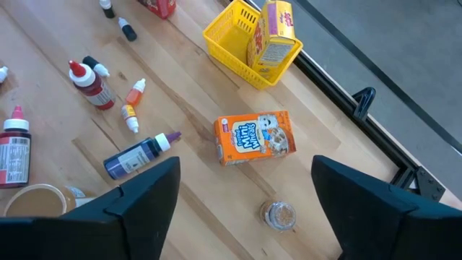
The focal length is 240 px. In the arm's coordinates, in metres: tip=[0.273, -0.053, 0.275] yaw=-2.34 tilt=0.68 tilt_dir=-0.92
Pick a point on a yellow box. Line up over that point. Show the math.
Yellow box: at (271, 43)
Where the gripper would land: (216, 192)
Error right in the image ≈ 0.070 m
Error up in the image ≈ 0.205 m
Image right, in the arm's axes = (cos(yaw), sin(yaw)) = (cos(-2.34), sin(-2.34)) = (-0.696, -0.718)
Image up, in the arm's axes = (-sin(yaw), cos(yaw)) = (0.718, -0.696)
Move = error right × image right + error up × image up = 0.070 × (-0.696, -0.718) + 0.205 × (0.718, -0.696) = (0.098, -0.193) m
Target = tip + move = (0.273, -0.053) + (0.098, -0.193) = (0.371, -0.246) m
Distance to move = √(0.098² + (-0.193)²) = 0.216 m
Already lined up (within 0.02 m)? 0.216 ≥ 0.02, so no
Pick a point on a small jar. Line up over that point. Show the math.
Small jar: at (276, 211)
Where the gripper would land: (216, 192)
Error right in the image ≈ 0.084 m
Error up in the image ≈ -0.029 m
Image right, in the arm's axes = (cos(yaw), sin(yaw)) = (cos(-2.34), sin(-2.34)) = (-0.696, -0.718)
Image up, in the arm's axes = (-sin(yaw), cos(yaw)) = (0.718, -0.696)
Move = error right × image right + error up × image up = 0.084 × (-0.696, -0.718) + (-0.029) × (0.718, -0.696) = (-0.079, -0.040) m
Target = tip + move = (0.273, -0.053) + (-0.079, -0.040) = (0.194, -0.093) m
Distance to move = √((-0.079)² + (-0.040)²) = 0.089 m
Already lined up (within 0.02 m)? 0.089 ≥ 0.02, so no
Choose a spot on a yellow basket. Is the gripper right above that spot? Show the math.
Yellow basket: at (228, 33)
Where the gripper would land: (216, 192)
Error right in the image ≈ 0.018 m
Error up in the image ≈ 0.304 m
Image right, in the arm's axes = (cos(yaw), sin(yaw)) = (cos(-2.34), sin(-2.34)) = (-0.696, -0.718)
Image up, in the arm's axes = (-sin(yaw), cos(yaw)) = (0.718, -0.696)
Move = error right × image right + error up × image up = 0.018 × (-0.696, -0.718) + 0.304 × (0.718, -0.696) = (0.206, -0.225) m
Target = tip + move = (0.273, -0.053) + (0.206, -0.225) = (0.479, -0.278) m
Distance to move = √(0.206² + (-0.225)²) = 0.305 m
Lined up (within 0.02 m)? 0.305 ≥ 0.02, so no
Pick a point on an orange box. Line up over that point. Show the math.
Orange box: at (254, 136)
Where the gripper would land: (216, 192)
Error right in the image ≈ 0.057 m
Error up in the image ≈ 0.085 m
Image right, in the arm's axes = (cos(yaw), sin(yaw)) = (cos(-2.34), sin(-2.34)) = (-0.696, -0.718)
Image up, in the arm's axes = (-sin(yaw), cos(yaw)) = (0.718, -0.696)
Move = error right × image right + error up × image up = 0.057 × (-0.696, -0.718) + 0.085 × (0.718, -0.696) = (0.021, -0.100) m
Target = tip + move = (0.273, -0.053) + (0.021, -0.100) = (0.294, -0.153) m
Distance to move = √(0.021² + (-0.100)²) = 0.102 m
Already lined up (within 0.02 m)? 0.102 ≥ 0.02, so no
